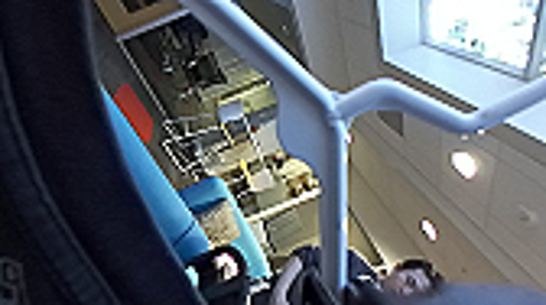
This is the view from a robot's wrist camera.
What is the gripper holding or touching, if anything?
Nothing that can be seen
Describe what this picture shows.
A tilted, blurry view of an indoor room with a blue sofa, chairs and tables, seen past a pale tube-like frame, with a window and ceiling lights on the right.
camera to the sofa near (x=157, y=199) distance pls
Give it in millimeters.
1032 millimetres
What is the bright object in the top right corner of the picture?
It is a window with daylight coming through.
